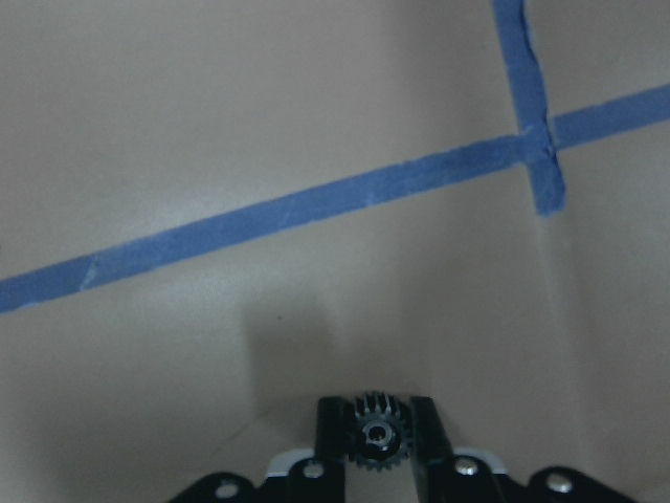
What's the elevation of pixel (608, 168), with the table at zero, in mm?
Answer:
0 millimetres
